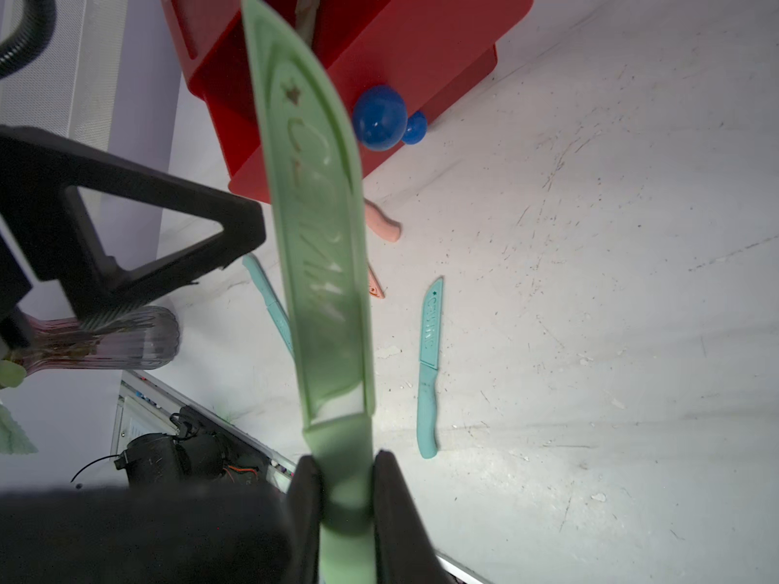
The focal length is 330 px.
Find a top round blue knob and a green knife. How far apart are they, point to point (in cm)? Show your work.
Top round blue knob: at (380, 112), depth: about 17.3 cm
Green knife: at (435, 293), depth: about 34.4 cm
Gap across the image: about 12.0 cm
Depth gap = 34.4 - 17.3 = 17.1 cm
Distance = sqrt(gap across the image^2 + depth gap^2) = sqrt(12.0^2 + 17.1^2) = 20.9 cm
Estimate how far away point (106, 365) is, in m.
0.498
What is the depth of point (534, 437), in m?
0.292
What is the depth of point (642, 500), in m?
0.253
